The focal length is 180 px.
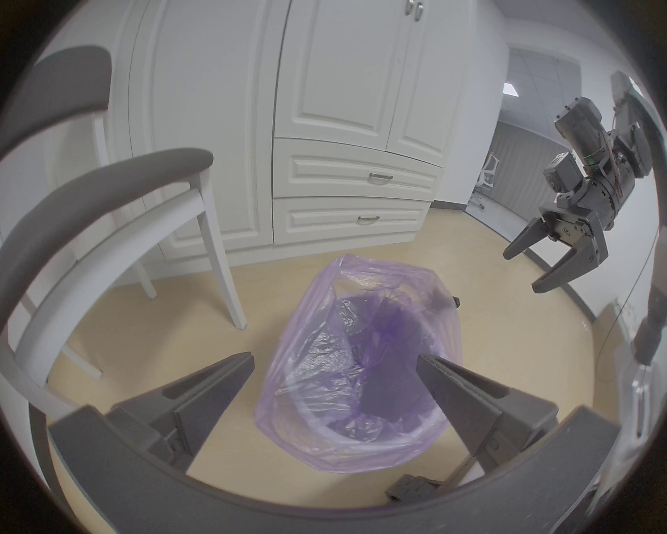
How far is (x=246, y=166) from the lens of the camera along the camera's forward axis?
44.1 centimetres

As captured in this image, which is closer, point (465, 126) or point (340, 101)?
point (340, 101)

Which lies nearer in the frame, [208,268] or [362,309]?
[362,309]

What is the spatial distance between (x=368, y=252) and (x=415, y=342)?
2.018ft

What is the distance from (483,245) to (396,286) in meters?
1.54

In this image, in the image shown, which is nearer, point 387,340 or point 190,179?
point 190,179

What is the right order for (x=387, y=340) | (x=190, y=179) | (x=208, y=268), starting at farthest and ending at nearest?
(x=208, y=268), (x=387, y=340), (x=190, y=179)

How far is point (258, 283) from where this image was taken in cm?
60.3

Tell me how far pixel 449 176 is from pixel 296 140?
1818 mm

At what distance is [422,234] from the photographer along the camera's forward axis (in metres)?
1.13

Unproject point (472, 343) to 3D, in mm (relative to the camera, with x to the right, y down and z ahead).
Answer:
(502, 271, 517)

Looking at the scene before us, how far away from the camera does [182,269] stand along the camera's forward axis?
0.55 metres

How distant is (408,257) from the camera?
87.7 centimetres

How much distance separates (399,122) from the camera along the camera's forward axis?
0.52 metres

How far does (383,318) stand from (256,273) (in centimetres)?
50.6

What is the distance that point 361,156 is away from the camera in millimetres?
553

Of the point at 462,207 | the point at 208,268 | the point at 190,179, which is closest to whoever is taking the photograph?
the point at 190,179

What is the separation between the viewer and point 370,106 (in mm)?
449

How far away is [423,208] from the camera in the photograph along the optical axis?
0.86 meters

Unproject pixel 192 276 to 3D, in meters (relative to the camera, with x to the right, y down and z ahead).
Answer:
(-0.525, 0.033, 0.569)

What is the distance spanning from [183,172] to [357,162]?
541 millimetres

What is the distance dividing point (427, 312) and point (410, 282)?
6.0 centimetres

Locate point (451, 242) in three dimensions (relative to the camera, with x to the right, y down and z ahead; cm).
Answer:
(84.8, -18.2, 113.9)
